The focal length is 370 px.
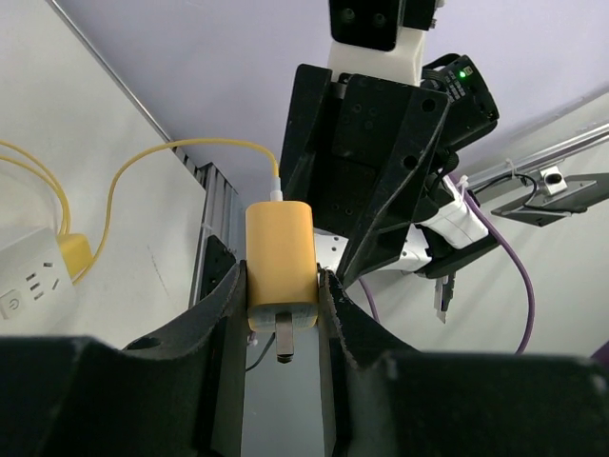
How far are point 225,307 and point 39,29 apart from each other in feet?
1.628

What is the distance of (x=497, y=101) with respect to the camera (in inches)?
29.31

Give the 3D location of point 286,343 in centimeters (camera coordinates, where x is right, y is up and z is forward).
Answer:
(-0.6, -4.0, 13.2)

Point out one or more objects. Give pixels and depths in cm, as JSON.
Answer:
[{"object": "plug", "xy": [280, 264], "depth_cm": 13.7}]

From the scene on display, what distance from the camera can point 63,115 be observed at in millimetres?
403

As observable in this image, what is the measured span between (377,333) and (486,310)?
149.4cm

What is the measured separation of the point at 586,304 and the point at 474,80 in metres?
1.445

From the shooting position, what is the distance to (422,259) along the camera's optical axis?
1.777 feet

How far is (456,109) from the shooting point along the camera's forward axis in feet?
0.903

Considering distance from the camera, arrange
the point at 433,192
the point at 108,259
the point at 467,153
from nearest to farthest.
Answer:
the point at 433,192 → the point at 108,259 → the point at 467,153

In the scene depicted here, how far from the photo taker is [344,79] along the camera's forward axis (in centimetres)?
23.2

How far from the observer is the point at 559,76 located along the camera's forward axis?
2.369 feet

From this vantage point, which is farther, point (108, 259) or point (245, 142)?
point (245, 142)

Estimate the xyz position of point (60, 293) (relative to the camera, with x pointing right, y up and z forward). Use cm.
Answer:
(-15.4, -4.0, 23.4)

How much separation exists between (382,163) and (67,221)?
11.79 inches

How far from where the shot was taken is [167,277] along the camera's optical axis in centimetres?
46.3

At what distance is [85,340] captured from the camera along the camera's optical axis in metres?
0.038

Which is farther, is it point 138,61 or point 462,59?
point 138,61
